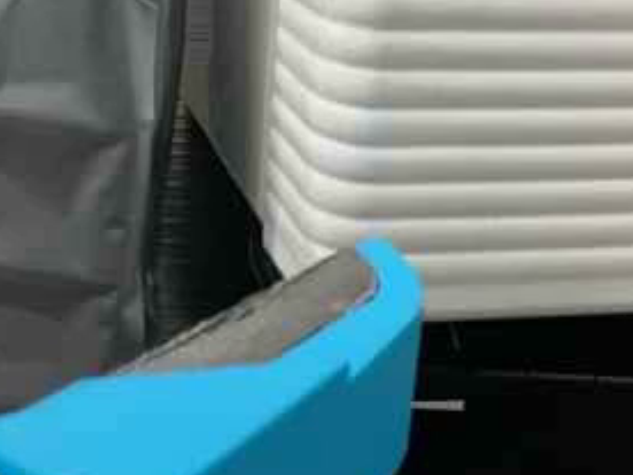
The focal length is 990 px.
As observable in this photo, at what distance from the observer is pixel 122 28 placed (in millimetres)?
195

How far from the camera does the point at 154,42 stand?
0.20 m

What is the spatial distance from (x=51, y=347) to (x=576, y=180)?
12.0 centimetres

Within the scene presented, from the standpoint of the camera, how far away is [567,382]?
278mm

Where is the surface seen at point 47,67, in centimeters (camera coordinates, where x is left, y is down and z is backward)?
(5.5, -3.4, -19.7)

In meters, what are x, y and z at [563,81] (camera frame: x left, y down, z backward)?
(-0.047, -0.030, -0.192)

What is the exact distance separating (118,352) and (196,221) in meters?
0.10

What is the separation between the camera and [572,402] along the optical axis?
28.2 cm

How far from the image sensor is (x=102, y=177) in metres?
0.21

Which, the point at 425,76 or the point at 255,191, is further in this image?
the point at 255,191

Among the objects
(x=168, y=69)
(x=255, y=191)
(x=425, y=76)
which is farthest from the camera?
(x=255, y=191)

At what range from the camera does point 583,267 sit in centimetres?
20.9

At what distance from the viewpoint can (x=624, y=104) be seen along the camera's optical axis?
0.20 meters

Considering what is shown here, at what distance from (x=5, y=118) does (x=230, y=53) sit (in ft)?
0.25

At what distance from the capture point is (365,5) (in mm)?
180

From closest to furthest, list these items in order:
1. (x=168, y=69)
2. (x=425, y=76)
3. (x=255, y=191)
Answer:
(x=425, y=76)
(x=168, y=69)
(x=255, y=191)

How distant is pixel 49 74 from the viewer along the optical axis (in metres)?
0.20

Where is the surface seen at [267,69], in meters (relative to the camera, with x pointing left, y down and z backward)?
(0.011, -0.037, -0.220)

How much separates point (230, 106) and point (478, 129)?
8.9 cm

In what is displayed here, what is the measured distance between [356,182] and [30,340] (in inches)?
3.44

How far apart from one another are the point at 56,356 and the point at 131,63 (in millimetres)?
73
